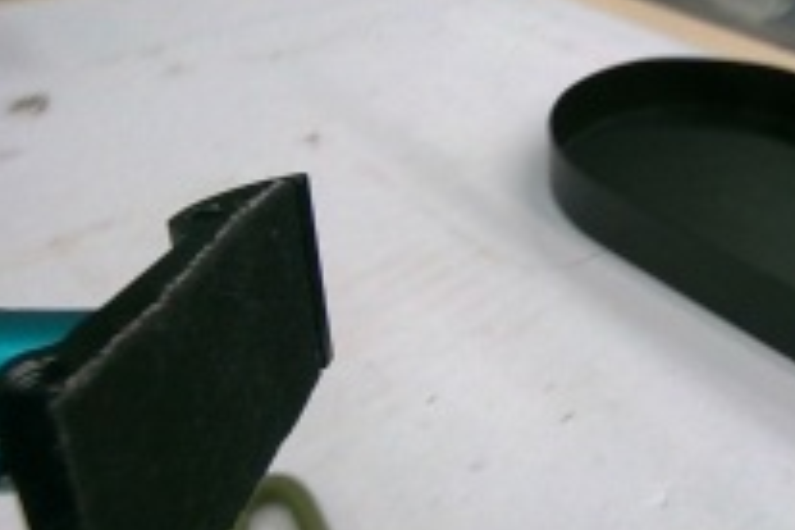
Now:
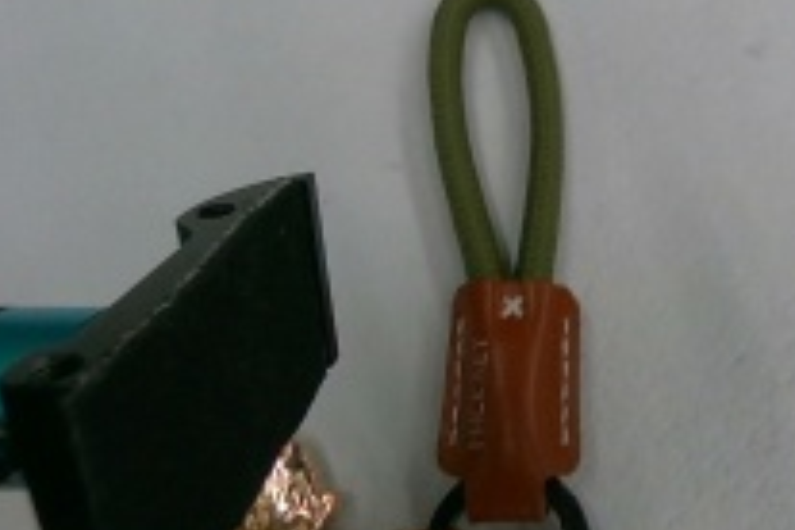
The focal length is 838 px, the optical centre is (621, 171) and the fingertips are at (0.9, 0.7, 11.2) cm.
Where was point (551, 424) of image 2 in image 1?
out of view
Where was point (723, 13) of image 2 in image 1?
[448, 449]
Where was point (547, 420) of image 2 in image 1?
out of view
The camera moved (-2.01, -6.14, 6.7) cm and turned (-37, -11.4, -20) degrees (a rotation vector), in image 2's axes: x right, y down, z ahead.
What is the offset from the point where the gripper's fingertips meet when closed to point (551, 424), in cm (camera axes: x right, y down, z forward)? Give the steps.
Same point in image 1: out of view, so can't triangulate
Depth ≈ 14.1 cm
Right of the camera = (x - centre x) × depth / focal length = (551 - 621) × 14.1 / 838 = -1.2 cm
Down from the camera = (y - centre y) × depth / focal length = (424 - 171) × 14.1 / 838 = 4.3 cm
From the fingertips = (right, down, depth) - fingertips = (-1.2, 4.3, 14.1) - (0.9, 0.7, 11.2) = (-2.1, 3.6, 2.9) cm
Would the fingertips close on that exact spot? no
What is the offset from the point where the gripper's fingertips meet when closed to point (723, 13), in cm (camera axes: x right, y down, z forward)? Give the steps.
Same point in image 1: (448, 449)
Lens distortion: small
With the camera's turn undone = (448, 449) rotated by (37, 11.4, 20) degrees = (631, -150)
Parallax in y = -150 - 13 = -163 px
Pixels from centre = -150 - 171 = -321 px
Depth = (focal length × move down - pixels from centre × move ahead) / parallax = (838 × (-6.14) - (-321) × 6.7) / (-163) = (-5145.32 - (-2150.7)) / (-163) = -2994.62 / (-163) = 18.4 cm
Right of the camera = (x - centre x) × depth / focal length = (723 - 621) × 18.4 / 838 = 2.2 cm
Down from the camera = (y - centre y) × depth / focal length = (13 - 171) × 18.4 / 838 = -3.5 cm
From the fingertips = (right, down, depth) - fingertips = (2.2, -3.5, 18.4) - (0.9, 0.7, 11.2) = (1.3, -4.2, 7.2) cm
Would the fingertips close on that exact spot? no
